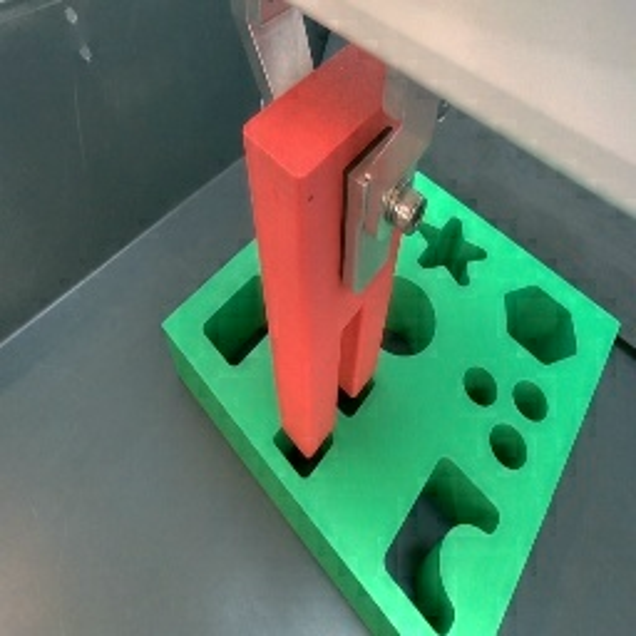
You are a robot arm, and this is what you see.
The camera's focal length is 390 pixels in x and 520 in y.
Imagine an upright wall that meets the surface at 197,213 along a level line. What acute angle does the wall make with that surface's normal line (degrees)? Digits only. 0
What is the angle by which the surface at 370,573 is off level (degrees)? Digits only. 0
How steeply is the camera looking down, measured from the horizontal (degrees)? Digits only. 53
